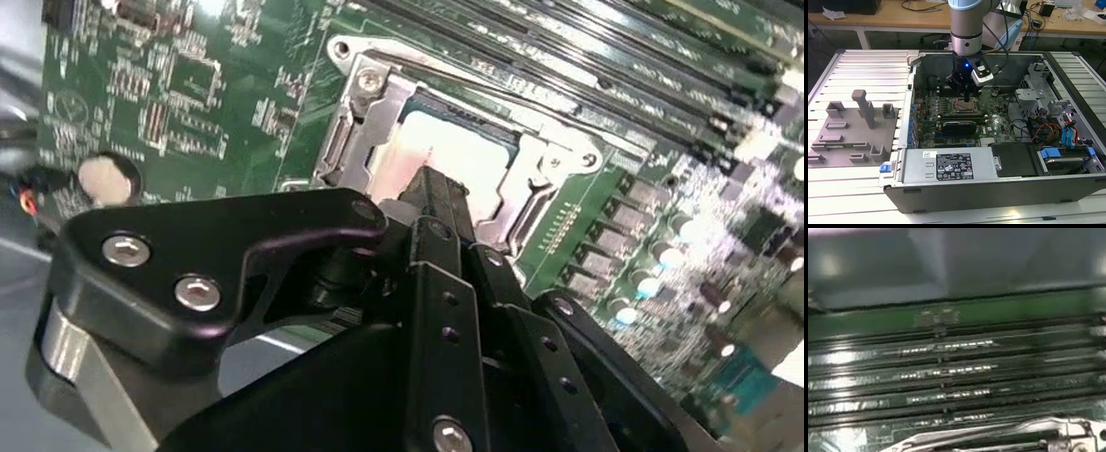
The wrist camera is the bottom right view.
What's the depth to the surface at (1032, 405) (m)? around 0.182 m
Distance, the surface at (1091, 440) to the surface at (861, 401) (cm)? around 9.7 cm
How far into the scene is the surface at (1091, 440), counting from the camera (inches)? around 7.0 in
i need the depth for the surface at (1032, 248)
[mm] around 103 mm
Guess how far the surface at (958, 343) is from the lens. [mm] around 183 mm
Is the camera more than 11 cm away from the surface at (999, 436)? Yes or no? yes
